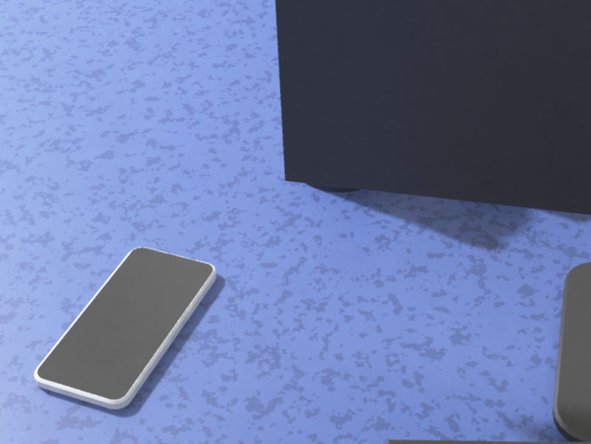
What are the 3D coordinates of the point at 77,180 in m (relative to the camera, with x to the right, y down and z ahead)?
(-0.175, -0.034, 0.963)

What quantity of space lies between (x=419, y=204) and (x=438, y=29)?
27.5 cm

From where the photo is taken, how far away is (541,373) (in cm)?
77.9

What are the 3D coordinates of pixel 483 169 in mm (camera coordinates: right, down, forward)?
(112, -31, 714)

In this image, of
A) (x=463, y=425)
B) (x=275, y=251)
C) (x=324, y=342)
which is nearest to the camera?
(x=463, y=425)

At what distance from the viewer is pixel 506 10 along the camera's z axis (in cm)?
64.6

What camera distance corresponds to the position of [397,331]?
0.814 m

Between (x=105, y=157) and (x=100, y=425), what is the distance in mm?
293

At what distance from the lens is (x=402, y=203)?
923 mm

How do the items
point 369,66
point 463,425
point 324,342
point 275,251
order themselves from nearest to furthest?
point 369,66 < point 463,425 < point 324,342 < point 275,251

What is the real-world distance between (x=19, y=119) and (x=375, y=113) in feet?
1.427

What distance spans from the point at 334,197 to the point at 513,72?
0.286 metres

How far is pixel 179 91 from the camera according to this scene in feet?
3.476

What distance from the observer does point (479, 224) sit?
90.0 centimetres

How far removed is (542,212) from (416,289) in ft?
0.432

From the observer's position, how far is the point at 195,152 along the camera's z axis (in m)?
0.986

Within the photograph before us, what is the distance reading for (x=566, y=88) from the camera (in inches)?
26.27

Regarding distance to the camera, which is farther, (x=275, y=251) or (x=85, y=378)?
(x=275, y=251)

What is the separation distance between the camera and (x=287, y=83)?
27.89 inches

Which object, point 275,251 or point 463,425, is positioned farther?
point 275,251

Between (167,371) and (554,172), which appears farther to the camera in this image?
(167,371)

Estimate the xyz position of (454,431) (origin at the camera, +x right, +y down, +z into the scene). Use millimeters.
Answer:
(99, 130, 743)

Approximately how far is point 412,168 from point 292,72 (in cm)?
9.4
